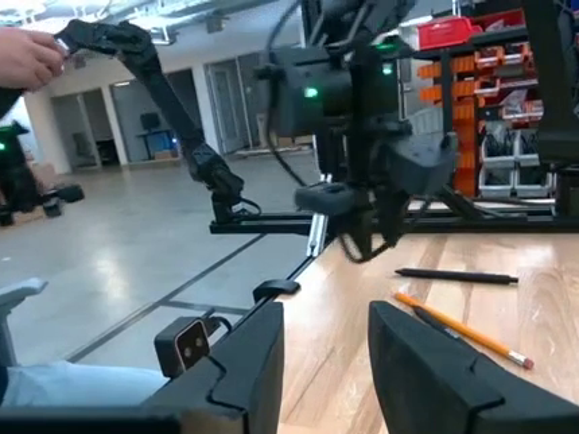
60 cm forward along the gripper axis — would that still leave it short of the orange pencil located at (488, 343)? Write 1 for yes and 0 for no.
0

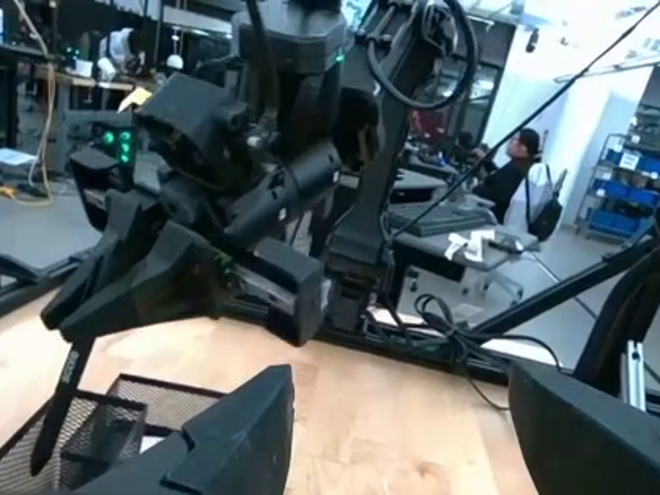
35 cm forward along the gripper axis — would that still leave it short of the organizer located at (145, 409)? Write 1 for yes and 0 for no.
0

